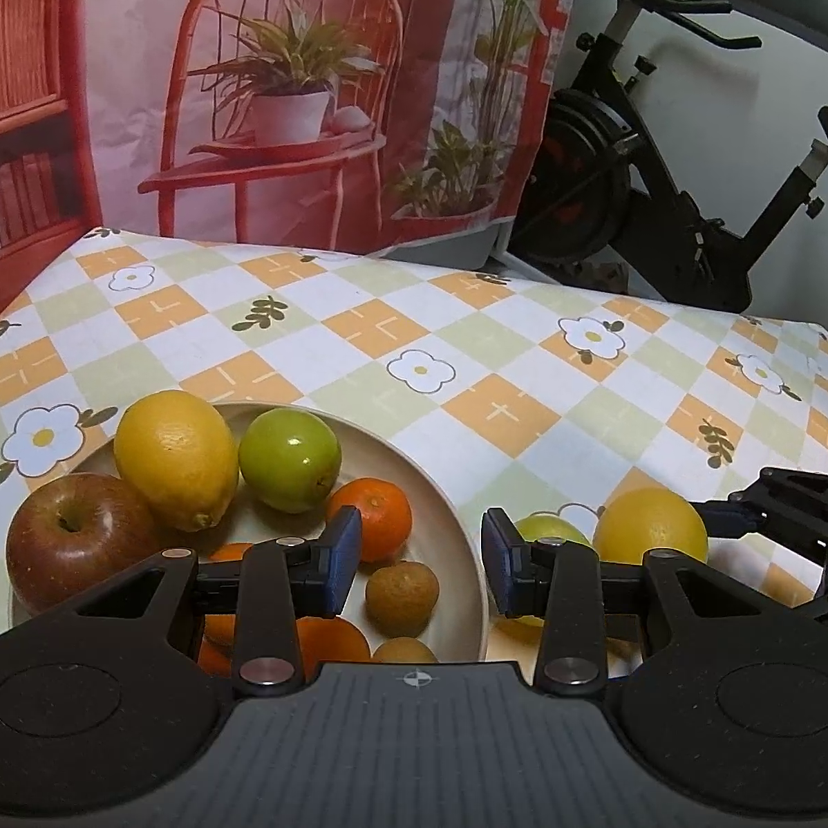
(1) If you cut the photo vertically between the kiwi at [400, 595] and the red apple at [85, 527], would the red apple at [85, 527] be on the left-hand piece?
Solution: yes
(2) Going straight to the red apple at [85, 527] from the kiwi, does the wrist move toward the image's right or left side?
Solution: left
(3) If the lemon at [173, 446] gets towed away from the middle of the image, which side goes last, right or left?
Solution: right
